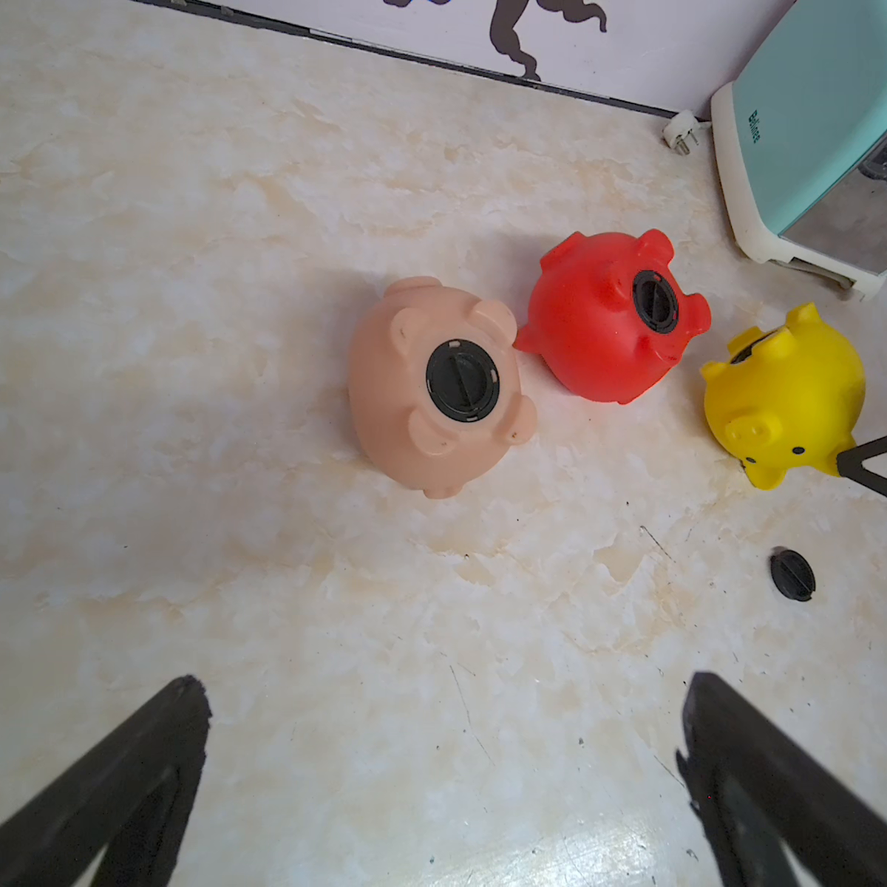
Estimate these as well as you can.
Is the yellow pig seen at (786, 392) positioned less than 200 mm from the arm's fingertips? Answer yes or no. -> No.
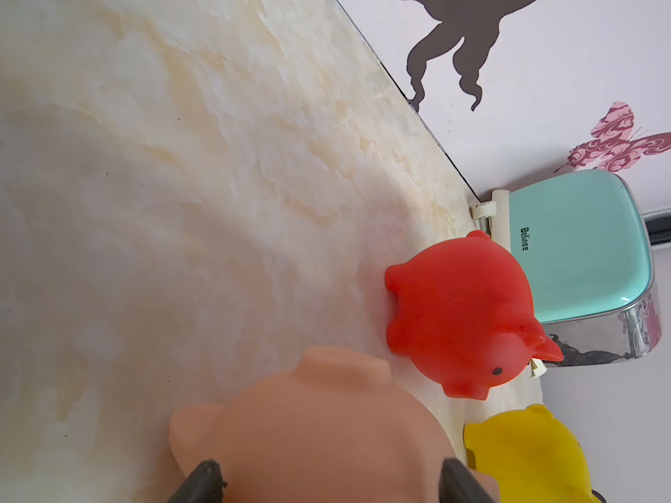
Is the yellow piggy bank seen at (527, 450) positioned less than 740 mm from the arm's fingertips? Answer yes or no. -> Yes.
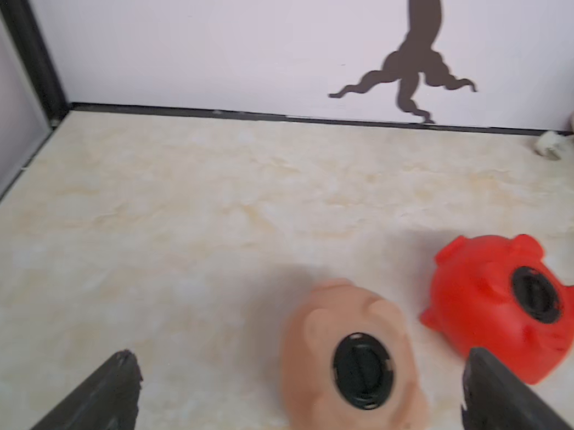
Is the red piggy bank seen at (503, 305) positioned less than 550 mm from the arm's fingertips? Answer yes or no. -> Yes.
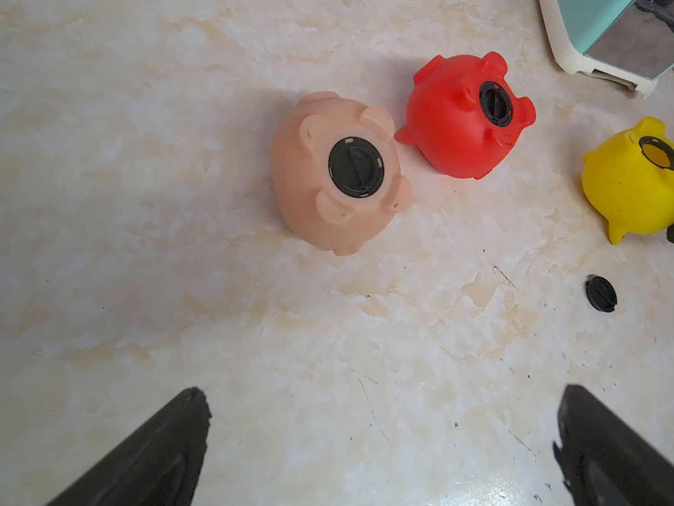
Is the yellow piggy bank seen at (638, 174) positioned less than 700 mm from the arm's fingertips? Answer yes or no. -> Yes.
